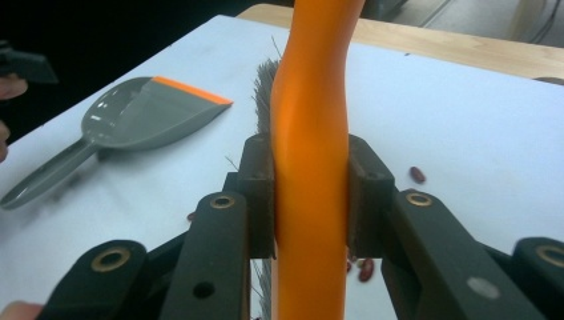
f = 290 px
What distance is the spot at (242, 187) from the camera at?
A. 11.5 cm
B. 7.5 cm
B
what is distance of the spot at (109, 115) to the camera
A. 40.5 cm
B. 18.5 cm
A
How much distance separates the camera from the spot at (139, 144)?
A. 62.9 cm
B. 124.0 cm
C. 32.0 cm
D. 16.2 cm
C
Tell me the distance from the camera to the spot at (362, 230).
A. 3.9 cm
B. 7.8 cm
B
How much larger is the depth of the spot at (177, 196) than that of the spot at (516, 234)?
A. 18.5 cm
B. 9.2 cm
B
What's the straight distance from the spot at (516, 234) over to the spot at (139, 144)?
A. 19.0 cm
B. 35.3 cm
B
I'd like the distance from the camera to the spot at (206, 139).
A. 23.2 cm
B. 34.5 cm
B
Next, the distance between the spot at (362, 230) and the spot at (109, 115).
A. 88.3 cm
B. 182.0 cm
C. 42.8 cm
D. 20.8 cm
C
